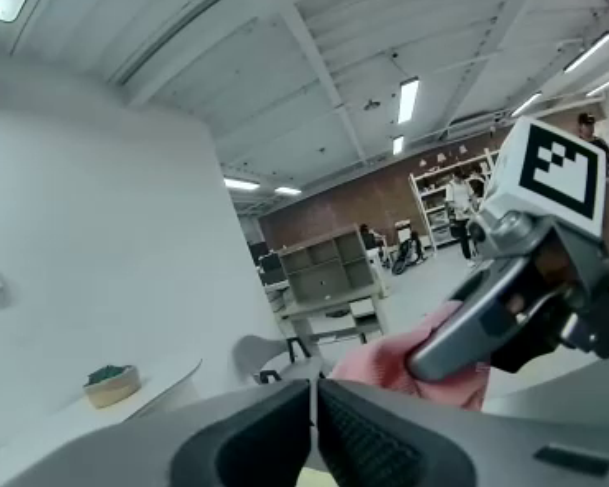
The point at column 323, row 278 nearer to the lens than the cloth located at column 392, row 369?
no

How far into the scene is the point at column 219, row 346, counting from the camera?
165.6 centimeters

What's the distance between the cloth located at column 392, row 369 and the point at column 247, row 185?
396.9 centimeters

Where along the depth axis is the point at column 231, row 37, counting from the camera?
157.8 centimeters

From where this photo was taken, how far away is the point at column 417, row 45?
216.1 centimeters

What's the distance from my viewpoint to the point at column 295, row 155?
439.9 centimeters

